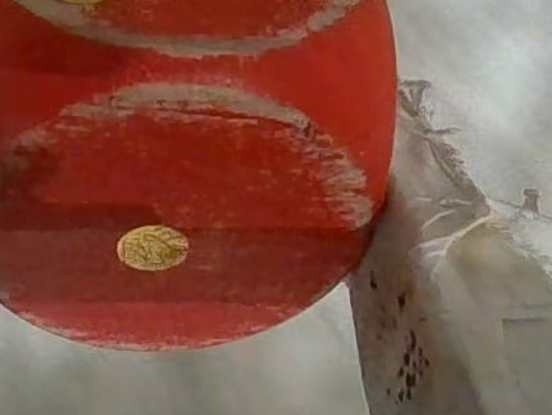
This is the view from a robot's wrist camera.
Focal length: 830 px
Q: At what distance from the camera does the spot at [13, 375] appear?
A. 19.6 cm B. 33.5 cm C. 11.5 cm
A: B
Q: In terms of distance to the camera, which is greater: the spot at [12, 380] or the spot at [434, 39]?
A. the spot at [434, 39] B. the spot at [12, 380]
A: B
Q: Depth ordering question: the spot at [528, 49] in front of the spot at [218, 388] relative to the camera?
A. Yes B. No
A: A
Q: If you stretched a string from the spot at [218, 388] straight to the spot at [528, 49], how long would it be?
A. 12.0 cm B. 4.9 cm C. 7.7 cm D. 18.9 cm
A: D
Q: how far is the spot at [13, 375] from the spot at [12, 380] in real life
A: 0.4 cm
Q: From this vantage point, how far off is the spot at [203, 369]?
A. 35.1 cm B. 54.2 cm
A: A
